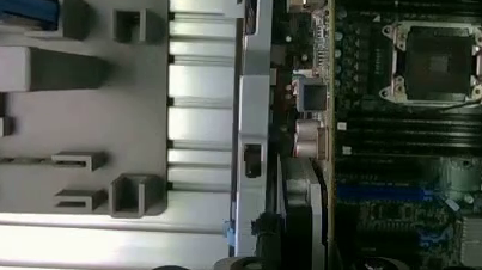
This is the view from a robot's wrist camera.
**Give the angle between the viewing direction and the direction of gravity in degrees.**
8 degrees

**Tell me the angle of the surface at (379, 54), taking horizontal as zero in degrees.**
2 degrees

